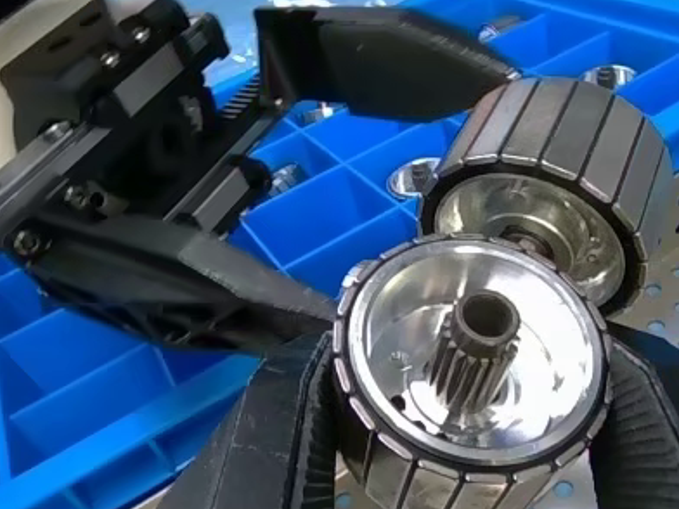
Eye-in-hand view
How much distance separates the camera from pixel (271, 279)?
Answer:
The photo places pixel (271, 279) at a depth of 11.7 centimeters.
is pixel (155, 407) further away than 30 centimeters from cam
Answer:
Nope.
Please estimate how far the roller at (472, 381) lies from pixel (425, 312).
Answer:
The roller at (472, 381) and pixel (425, 312) sit about 1.4 centimeters from each other.
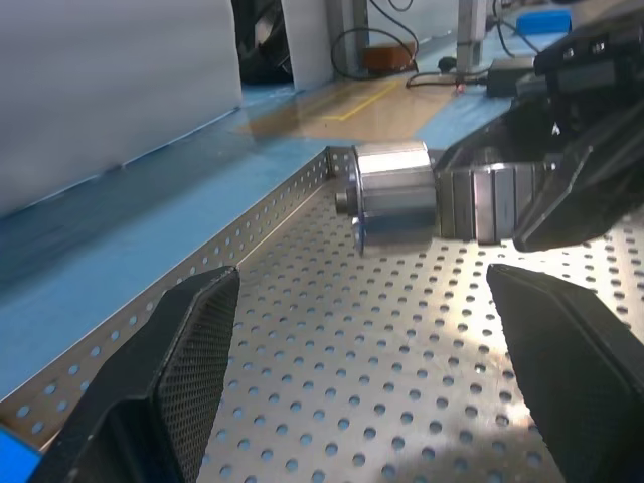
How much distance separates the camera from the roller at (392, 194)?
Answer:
The photo places the roller at (392, 194) at a depth of 12.1 centimeters.
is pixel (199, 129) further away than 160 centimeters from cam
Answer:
Nope.
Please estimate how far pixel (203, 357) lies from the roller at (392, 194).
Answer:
Pixel (203, 357) and the roller at (392, 194) sit about 7.4 centimeters from each other.
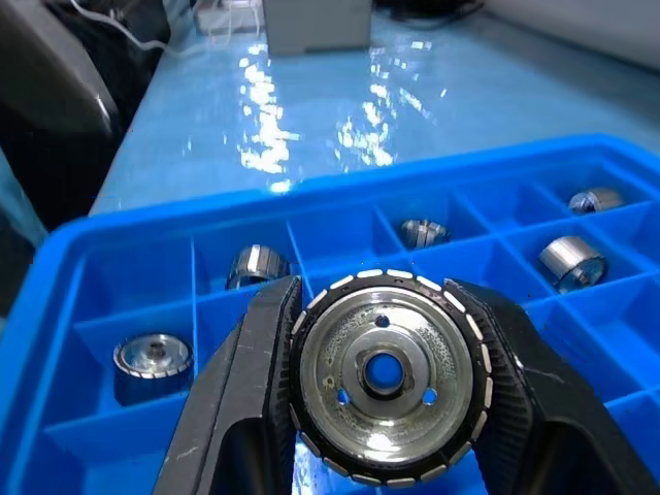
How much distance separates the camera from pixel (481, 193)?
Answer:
The photo places pixel (481, 193) at a depth of 25.2 centimeters.
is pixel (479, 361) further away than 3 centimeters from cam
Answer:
Yep.
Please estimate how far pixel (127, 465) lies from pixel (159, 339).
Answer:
Pixel (127, 465) and pixel (159, 339) sit about 5.2 centimeters from each other.
